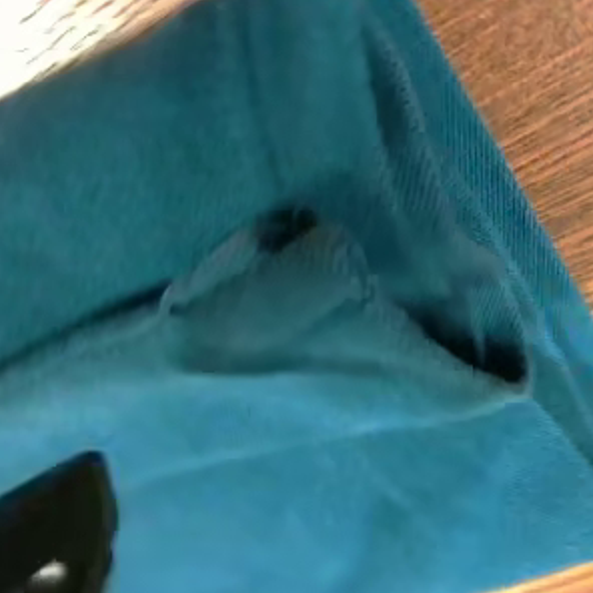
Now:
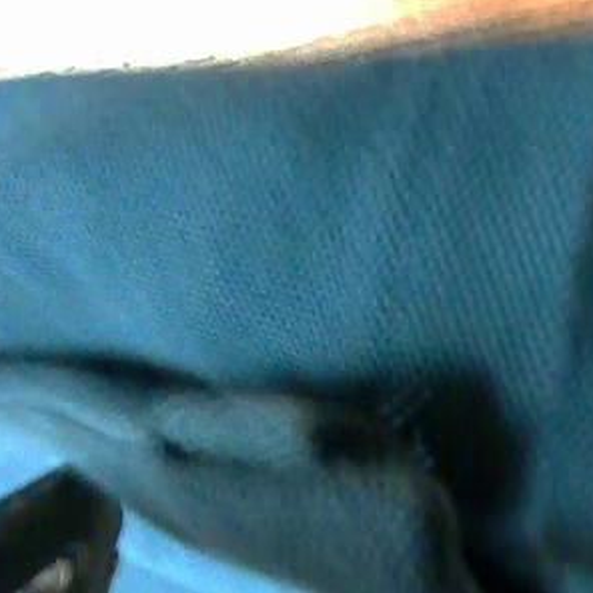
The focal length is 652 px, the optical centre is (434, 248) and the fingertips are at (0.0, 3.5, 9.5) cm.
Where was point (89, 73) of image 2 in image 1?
out of view
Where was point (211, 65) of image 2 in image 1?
[60, 68]
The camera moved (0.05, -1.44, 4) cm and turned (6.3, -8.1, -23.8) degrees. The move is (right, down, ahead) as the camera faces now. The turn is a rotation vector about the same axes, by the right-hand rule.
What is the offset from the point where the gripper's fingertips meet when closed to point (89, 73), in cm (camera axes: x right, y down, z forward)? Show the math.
Match in image 1: out of view, so can't triangulate
Depth by eye ≈ 10.8 cm
Right of the camera = (x - centre x) × depth / focal length = (89 - 434) × 10.8 / 652 = -5.7 cm
Down from the camera = (y - centre y) × depth / focal length = (73 - 248) × 10.8 / 652 = -2.9 cm
Offset = (right, down, depth) - fingertips = (-5.7, -2.9, 10.8) - (0.0, 3.5, 9.5) = (-5.7, -6.4, 1.3) cm
Would the fingertips close on that exact spot? no
